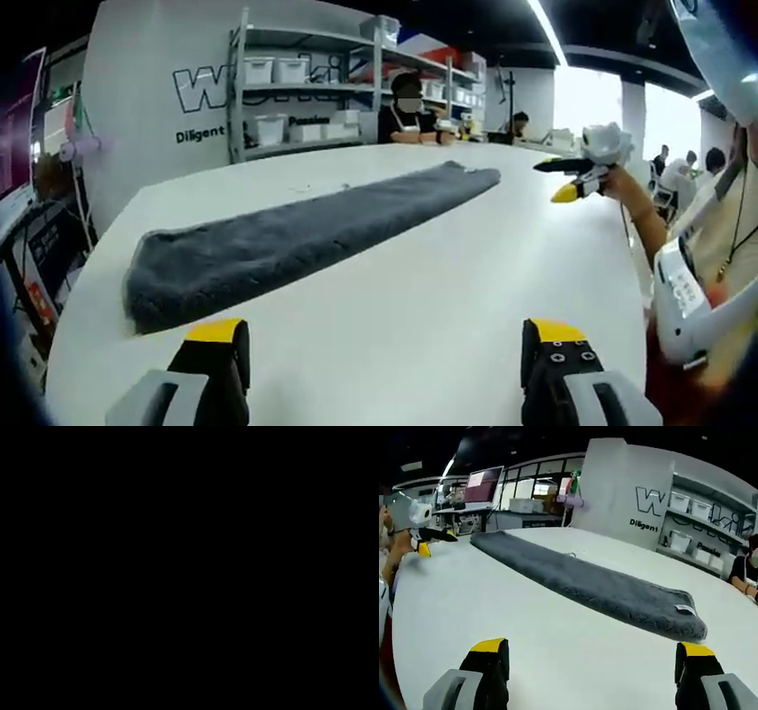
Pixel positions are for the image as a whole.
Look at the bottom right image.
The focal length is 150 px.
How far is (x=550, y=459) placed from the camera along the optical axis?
3675 millimetres

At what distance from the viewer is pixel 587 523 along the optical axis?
278.9 cm

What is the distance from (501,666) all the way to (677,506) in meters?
2.211

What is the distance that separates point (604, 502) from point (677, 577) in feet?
7.990

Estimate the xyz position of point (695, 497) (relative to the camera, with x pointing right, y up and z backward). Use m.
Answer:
(2.040, 1.231, -1.621)

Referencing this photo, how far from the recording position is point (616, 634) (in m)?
0.189

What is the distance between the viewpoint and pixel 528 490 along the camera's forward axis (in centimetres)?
446.2

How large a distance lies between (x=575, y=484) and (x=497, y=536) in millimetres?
2292

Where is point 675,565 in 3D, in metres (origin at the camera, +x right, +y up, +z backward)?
(0.549, 0.017, -0.642)

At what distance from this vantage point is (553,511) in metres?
2.875

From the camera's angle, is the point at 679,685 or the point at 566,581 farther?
the point at 566,581

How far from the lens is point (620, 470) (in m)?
2.242

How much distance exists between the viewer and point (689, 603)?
25.3 centimetres

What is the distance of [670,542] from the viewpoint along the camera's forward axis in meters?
1.803

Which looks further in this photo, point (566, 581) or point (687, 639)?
point (566, 581)

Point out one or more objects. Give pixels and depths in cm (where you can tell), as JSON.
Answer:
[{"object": "seated person", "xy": [751, 574]}, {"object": "small white label", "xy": [684, 608], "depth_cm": 22.4}, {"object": "towel", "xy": [587, 583], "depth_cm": 29.6}]

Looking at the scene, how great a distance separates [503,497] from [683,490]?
5997 mm

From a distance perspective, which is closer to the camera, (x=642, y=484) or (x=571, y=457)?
(x=642, y=484)
